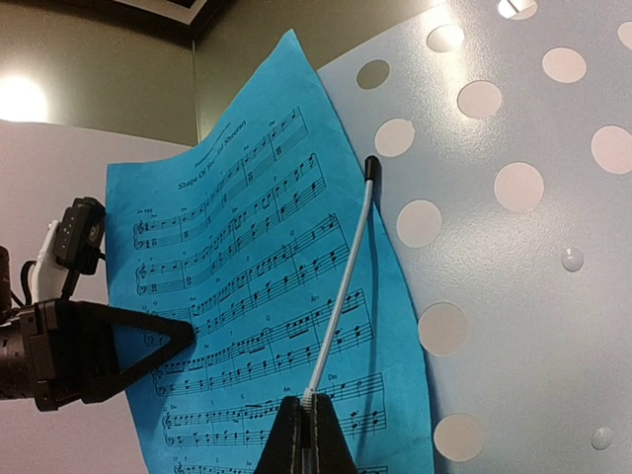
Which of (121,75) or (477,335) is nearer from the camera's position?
(477,335)

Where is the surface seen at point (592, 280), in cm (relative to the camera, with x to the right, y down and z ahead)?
(10.2, 1.6, 9.2)

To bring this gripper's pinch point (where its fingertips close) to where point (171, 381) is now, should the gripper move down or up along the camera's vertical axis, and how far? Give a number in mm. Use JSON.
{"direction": "down", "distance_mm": 45}

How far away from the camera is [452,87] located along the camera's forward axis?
5.47 inches

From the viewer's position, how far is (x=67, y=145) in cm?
47.0

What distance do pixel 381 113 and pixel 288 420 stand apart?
0.146m

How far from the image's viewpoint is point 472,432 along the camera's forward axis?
111 millimetres

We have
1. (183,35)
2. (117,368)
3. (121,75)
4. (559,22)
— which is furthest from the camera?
(183,35)

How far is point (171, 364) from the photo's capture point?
0.674ft

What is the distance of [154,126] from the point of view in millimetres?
1053

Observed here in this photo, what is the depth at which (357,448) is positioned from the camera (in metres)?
0.130

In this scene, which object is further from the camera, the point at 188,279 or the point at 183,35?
the point at 183,35

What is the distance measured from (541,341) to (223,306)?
0.571 feet

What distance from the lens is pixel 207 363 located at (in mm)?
199

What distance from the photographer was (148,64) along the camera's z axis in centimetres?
111.0

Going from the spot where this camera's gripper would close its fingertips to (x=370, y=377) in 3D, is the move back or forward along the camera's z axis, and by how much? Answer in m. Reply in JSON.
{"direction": "forward", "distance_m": 0.046}

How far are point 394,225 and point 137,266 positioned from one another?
179 mm

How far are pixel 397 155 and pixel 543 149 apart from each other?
0.225 ft

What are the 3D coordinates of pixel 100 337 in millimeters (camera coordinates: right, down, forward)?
(-135, 64, 185)

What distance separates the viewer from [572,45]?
3.87 inches

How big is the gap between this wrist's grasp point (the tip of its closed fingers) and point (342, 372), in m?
0.057

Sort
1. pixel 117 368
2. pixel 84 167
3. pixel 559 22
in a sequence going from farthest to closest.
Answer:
pixel 84 167 → pixel 117 368 → pixel 559 22

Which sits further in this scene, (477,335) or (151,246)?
(151,246)

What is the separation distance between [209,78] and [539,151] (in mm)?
1280

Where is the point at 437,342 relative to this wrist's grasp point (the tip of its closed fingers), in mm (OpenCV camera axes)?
(54, -9, 37)

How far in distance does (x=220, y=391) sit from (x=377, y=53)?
0.717ft

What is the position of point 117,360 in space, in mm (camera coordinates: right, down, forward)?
(-129, 82, 192)
